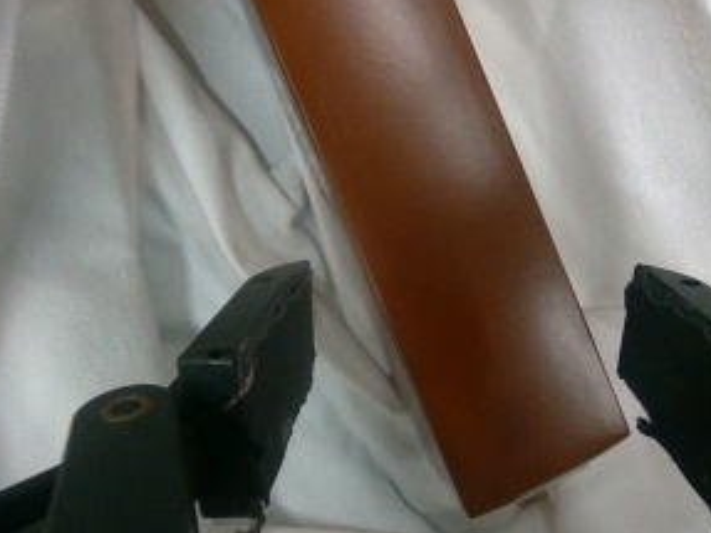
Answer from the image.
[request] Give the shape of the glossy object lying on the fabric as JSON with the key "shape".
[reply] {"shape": "long rectangular"}
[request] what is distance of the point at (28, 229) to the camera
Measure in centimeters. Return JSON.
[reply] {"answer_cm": 14.3}
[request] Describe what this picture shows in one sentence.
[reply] A glossy, reddish-brown, box-like object lies diagonally on wrinkled white fabric, with the black jaws of a gripper on either side.
